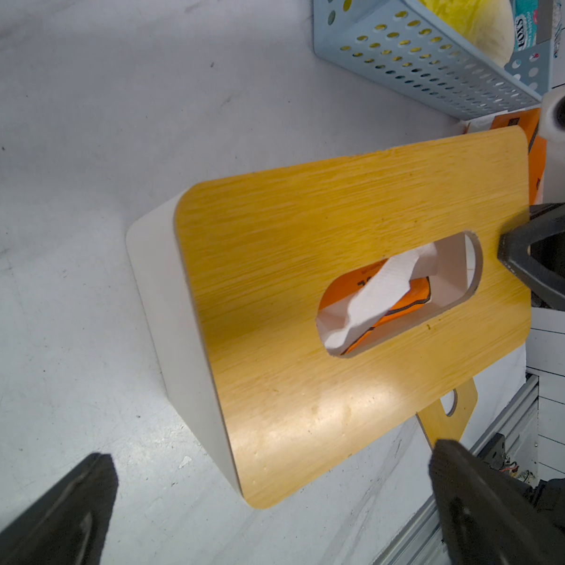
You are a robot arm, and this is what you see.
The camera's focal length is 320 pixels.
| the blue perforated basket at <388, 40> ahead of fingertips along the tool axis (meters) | 0.218 |
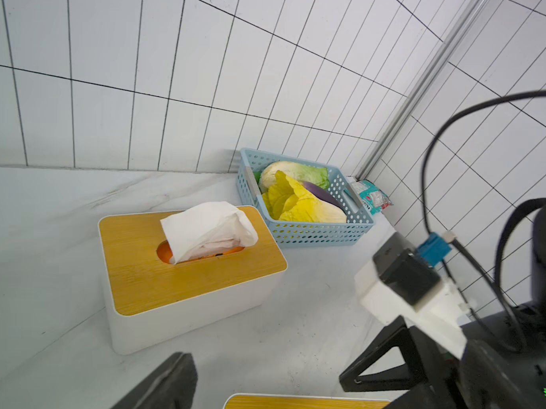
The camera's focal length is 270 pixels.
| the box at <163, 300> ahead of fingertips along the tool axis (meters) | 0.150 |
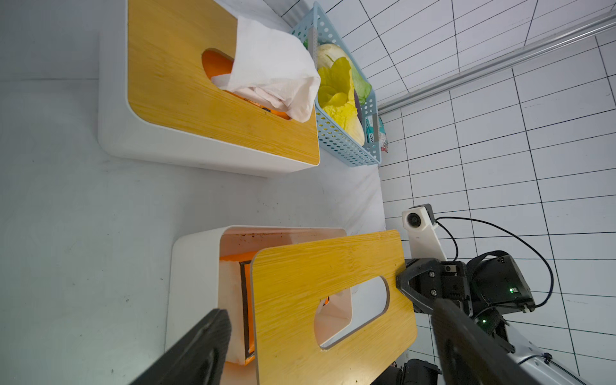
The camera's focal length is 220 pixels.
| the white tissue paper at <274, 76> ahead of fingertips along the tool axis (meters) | 0.145 |
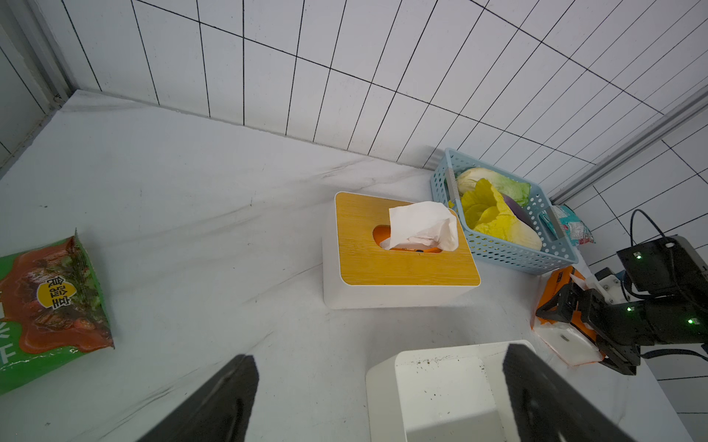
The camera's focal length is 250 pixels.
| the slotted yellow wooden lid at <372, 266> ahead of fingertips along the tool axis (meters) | 0.183 |
